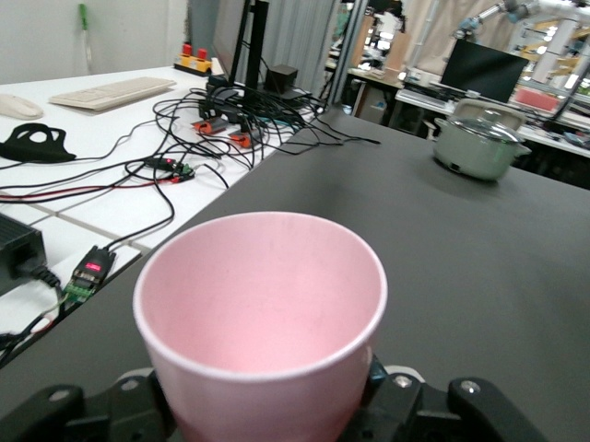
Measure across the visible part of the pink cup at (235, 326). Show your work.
Real size: about 6.3 cm
Edges: (137, 326), (377, 326)
Apparent size = 377 - 137 = 240 px
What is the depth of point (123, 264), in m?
0.470
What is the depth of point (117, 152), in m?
0.745
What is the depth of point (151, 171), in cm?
70.4
